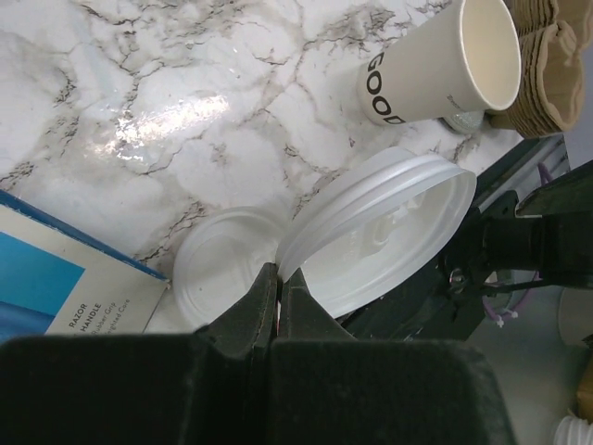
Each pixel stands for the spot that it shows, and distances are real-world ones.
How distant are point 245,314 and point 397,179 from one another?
0.223ft

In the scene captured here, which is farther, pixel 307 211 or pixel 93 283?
pixel 93 283

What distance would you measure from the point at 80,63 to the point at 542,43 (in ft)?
1.447

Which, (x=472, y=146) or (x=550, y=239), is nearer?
(x=550, y=239)

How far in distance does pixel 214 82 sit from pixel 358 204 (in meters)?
0.179

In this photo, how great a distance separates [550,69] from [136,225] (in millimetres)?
491

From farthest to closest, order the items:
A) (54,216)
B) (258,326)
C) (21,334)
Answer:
(54,216)
(21,334)
(258,326)

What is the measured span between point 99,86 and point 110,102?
0.033 feet

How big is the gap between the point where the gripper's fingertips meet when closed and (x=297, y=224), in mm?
30

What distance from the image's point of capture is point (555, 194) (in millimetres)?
149

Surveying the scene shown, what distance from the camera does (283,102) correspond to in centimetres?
28.5

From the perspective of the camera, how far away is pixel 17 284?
0.161 meters

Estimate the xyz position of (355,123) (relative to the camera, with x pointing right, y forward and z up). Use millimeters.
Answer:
(51, 331, 94)

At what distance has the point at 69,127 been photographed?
200 millimetres

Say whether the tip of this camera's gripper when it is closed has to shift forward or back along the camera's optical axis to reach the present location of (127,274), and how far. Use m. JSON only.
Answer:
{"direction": "forward", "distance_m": 0.037}

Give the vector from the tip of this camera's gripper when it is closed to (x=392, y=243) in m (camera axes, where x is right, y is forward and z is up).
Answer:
(0.051, 0.025, 0.011)

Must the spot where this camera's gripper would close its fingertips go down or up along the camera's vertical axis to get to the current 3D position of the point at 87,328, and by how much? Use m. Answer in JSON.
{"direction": "down", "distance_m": 0.031}

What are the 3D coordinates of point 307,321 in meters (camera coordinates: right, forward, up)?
(0.002, 0.087, -0.023)

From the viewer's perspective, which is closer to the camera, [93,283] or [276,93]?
[93,283]

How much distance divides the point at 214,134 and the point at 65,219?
4.17 inches

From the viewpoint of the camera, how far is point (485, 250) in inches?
17.11

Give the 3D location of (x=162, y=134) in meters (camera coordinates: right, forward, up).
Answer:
(-0.087, 0.230, 0.059)

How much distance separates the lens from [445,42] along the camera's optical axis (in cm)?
24.5

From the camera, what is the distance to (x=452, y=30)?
0.785 feet

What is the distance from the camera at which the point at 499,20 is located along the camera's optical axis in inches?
10.90

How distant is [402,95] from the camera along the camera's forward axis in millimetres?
295

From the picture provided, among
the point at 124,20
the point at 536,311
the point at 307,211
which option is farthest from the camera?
the point at 536,311
